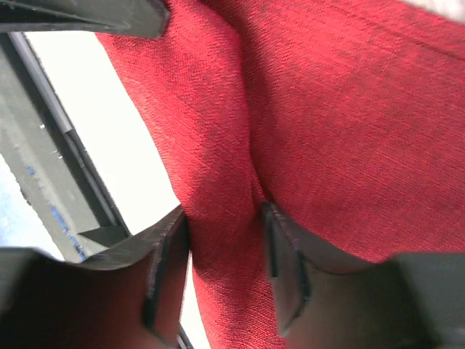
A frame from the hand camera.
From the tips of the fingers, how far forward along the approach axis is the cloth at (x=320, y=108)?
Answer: About 1.6cm along the axis.
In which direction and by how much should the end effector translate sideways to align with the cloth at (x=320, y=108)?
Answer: 3.9cm to the right, roughly.
